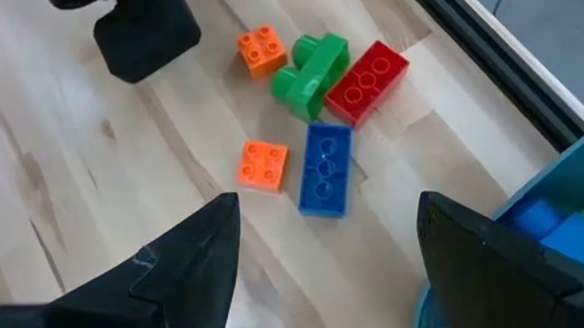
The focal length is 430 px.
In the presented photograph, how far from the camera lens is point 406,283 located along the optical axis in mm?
303

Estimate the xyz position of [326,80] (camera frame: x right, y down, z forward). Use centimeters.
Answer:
(2.5, -6.2, 32.0)

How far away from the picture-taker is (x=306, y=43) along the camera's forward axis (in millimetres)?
332

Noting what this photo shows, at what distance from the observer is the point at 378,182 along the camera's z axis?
1.062ft

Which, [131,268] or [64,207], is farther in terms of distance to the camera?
[64,207]

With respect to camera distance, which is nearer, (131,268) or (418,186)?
(131,268)

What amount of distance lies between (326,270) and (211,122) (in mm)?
145

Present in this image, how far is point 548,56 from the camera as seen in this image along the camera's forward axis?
1.228 meters

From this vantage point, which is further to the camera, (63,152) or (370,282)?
(63,152)

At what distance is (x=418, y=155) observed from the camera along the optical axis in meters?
0.326

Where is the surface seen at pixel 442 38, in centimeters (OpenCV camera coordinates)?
(12.4, -10.4, 35.1)

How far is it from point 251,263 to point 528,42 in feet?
4.127

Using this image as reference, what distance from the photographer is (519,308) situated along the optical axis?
6.9 cm

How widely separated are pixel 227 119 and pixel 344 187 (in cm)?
11.1

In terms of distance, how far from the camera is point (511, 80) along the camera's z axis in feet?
1.054

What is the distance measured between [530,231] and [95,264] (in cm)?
29.4

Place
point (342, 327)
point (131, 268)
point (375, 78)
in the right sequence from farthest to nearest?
point (375, 78) > point (342, 327) > point (131, 268)

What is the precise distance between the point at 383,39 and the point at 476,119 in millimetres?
99

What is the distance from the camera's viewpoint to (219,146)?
34.1 cm

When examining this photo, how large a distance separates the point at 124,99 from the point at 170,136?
0.054 meters

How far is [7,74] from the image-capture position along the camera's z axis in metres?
0.375

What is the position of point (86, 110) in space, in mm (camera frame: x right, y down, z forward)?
(-171, -45, 359)

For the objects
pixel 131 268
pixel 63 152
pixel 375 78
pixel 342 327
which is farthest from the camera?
pixel 63 152
